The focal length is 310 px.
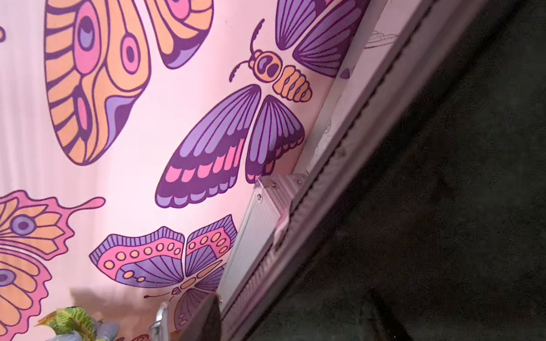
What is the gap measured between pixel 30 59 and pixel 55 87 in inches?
0.93

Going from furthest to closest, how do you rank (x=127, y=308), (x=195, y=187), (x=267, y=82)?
(x=127, y=308), (x=195, y=187), (x=267, y=82)

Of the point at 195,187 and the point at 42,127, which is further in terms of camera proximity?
the point at 195,187

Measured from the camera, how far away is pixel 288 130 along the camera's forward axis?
14.38 inches

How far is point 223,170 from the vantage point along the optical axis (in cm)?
36.4

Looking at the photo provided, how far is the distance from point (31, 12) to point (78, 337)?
32.8 cm

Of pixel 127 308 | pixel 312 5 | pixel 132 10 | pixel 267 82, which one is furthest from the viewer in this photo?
pixel 127 308

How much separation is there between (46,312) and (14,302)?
4.1 cm

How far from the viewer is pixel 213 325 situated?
0.302 ft

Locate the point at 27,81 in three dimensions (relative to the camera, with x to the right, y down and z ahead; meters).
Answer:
(-0.173, -0.061, 0.224)

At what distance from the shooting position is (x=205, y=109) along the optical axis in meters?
0.300

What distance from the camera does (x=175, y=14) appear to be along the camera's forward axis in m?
0.232

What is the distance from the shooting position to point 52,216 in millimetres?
309

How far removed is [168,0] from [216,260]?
0.353 metres

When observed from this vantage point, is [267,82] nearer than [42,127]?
No

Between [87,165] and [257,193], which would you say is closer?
[87,165]

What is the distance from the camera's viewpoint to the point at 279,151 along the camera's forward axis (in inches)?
15.08

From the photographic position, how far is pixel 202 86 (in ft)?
0.926

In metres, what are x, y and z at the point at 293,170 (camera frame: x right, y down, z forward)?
(0.029, -0.002, 0.419)

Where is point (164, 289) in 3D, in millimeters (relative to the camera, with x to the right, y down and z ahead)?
(-154, 158, 472)

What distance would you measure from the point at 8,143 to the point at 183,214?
0.591 feet

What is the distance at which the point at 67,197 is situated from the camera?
303mm

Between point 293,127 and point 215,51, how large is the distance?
136 millimetres
